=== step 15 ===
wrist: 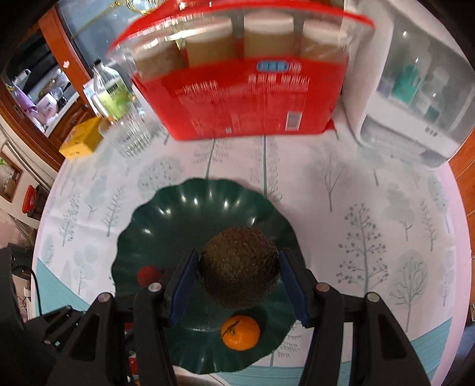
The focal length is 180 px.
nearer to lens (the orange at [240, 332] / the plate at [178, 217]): The orange
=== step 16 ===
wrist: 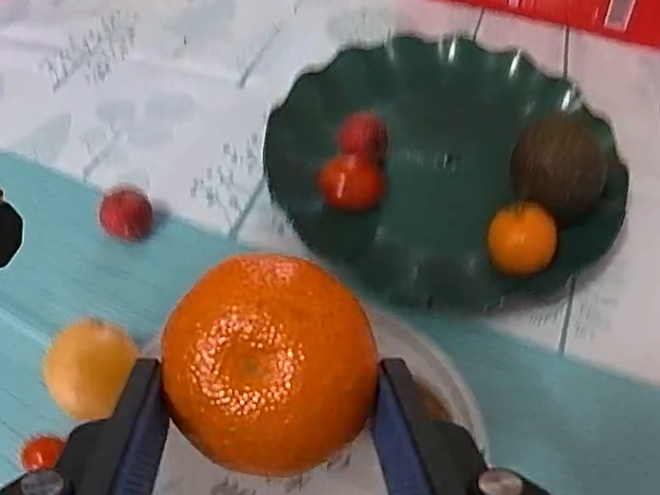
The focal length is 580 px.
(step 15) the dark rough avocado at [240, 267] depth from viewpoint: 0.10 m
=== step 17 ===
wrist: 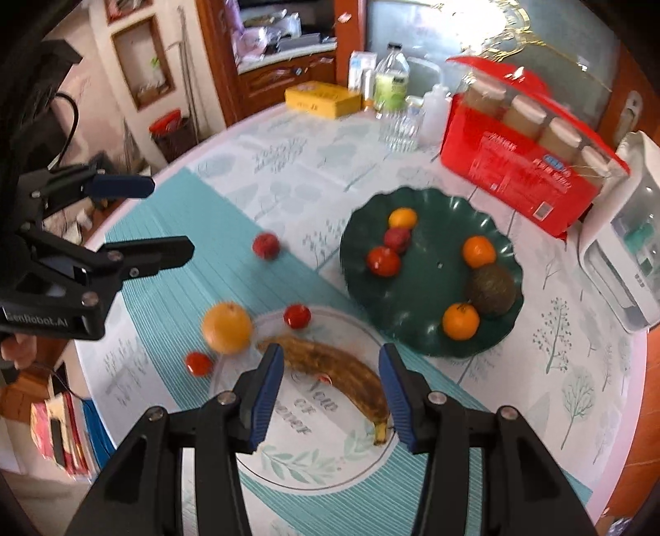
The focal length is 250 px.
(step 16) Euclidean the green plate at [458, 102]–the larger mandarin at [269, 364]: 0.35 m
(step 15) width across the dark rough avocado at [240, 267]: 0.05 m
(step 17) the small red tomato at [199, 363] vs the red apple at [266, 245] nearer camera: The small red tomato
